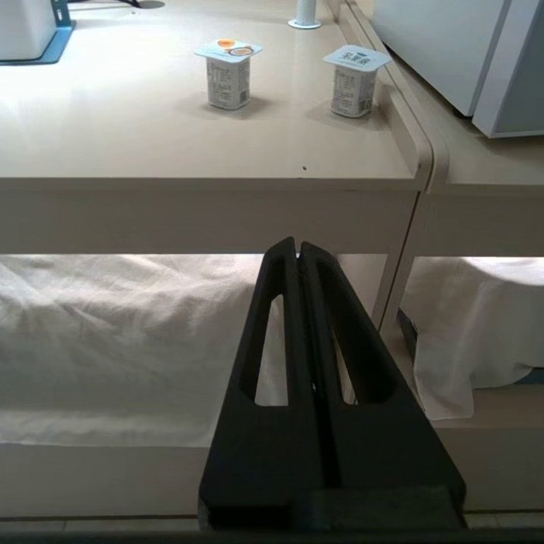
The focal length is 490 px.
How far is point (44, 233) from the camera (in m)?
0.51
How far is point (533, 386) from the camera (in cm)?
89.3
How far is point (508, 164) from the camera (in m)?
0.51
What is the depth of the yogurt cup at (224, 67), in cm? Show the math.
Physical size ≈ 7.9 cm
Edge pixels: (216, 106), (231, 38)
Size in pixels = √((231 - 216)² + (106 - 38)²) = 70 px
Distance from the camera = focal length × physical size / size in pixels = 490 × 7.9 / 70 = 55.3 cm
